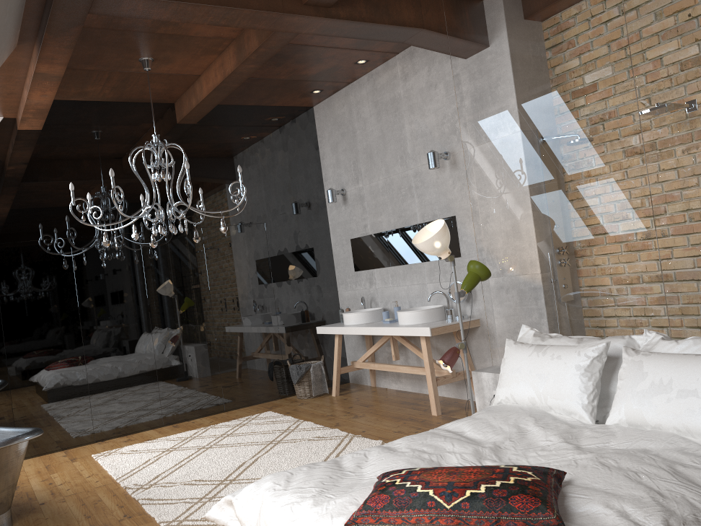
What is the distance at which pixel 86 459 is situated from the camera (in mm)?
5563

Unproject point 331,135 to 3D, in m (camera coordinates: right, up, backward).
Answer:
(-0.22, 1.49, -7.46)

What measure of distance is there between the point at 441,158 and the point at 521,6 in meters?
1.80

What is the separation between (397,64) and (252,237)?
8.07 feet

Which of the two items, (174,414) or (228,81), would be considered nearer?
(228,81)

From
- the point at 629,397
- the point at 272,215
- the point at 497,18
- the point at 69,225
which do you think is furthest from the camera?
the point at 272,215

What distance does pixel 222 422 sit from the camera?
6.36 meters

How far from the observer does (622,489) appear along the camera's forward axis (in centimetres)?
228

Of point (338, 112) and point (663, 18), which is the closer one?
point (663, 18)

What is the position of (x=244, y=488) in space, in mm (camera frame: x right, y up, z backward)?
(-501, -1063, -3015)

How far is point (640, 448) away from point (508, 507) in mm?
996

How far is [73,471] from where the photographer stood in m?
5.20

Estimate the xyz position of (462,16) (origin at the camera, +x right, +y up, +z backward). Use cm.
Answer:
(80, 176, -455)

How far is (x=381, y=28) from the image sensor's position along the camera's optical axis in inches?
186

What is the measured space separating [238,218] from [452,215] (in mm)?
2546

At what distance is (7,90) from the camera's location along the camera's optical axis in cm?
530

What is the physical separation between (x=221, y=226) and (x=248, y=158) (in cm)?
208

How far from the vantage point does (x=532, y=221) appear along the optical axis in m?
4.20

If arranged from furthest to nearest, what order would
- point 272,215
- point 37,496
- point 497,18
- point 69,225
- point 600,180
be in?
point 272,215, point 69,225, point 37,496, point 497,18, point 600,180

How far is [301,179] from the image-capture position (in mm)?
7585

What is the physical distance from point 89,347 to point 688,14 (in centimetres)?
559

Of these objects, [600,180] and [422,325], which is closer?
[600,180]

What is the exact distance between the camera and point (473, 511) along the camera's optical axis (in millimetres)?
2111
